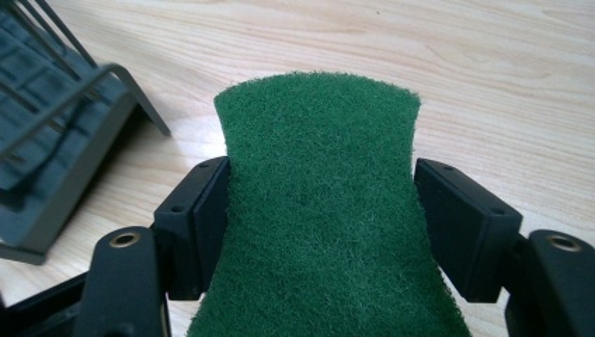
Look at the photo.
Question: Which of the sponge near (319, 211) and the spot at (420, 139) is at the front, depth-wise? Tell me briefly.
Answer: The sponge near (319, 211) is closest.

Question: the depth at the spot at (326, 219)? Tell me briefly.
Answer: I'd say 0.086 meters.

Question: Please compare the spot at (564, 228) and the spot at (448, 186) and say which is nearer to the camera. Tell me briefly.
Answer: That would be the spot at (448, 186).

Question: From where this photo was taken, how far away is the spot at (343, 322)? Tell me briefly.
Answer: I'd estimate 0.076 meters.

Question: Would the spot at (493, 242) be farther from the viewpoint than the spot at (355, 115)?
Answer: nope

Question: How far would I have to move to get from the spot at (564, 228) to the sponge near (319, 211) in a straight line? Tell me briefly.
Answer: Looks like 0.143 meters.

